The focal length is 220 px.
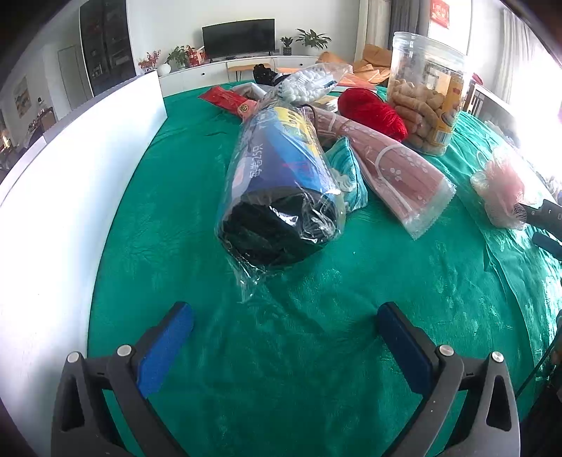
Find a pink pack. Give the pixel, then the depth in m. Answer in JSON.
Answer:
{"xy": [393, 169], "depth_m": 0.170}

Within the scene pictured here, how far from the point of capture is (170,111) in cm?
35.2

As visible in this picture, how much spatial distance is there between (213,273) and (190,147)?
195 mm

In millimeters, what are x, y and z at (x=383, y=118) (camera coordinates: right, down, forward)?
(112, -140, 196)

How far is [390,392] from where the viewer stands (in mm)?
93

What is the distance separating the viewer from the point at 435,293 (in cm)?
12.9

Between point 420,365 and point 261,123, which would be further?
point 261,123

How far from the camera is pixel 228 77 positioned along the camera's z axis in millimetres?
2179

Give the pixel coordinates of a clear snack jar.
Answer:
[427, 95]

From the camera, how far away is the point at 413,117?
22.3 cm

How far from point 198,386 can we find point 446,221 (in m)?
0.247

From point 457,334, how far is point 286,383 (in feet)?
0.411

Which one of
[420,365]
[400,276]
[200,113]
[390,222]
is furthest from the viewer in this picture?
[200,113]

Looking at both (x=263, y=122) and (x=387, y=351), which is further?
(x=263, y=122)

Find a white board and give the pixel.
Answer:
[70, 169]

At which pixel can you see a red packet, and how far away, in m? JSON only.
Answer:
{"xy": [228, 100], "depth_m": 0.289}

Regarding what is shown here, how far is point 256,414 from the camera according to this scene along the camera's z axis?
0.293 ft

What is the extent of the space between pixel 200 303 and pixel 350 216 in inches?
5.19

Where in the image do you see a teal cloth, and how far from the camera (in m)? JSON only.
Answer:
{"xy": [348, 165], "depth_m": 0.147}

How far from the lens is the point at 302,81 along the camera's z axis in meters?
0.166

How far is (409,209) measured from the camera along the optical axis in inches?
6.29

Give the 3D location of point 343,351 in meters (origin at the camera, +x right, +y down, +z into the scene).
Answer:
(0.034, 0.063, 0.111)
